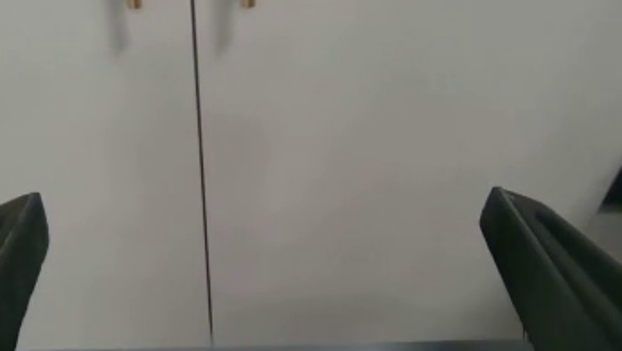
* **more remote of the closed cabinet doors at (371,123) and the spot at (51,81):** closed cabinet doors at (371,123)
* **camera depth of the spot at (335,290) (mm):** 647
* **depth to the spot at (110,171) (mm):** 504
